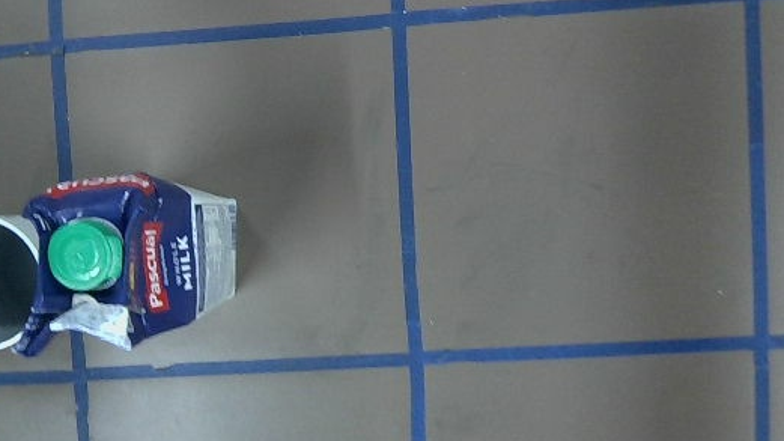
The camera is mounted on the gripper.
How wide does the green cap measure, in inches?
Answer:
1.2
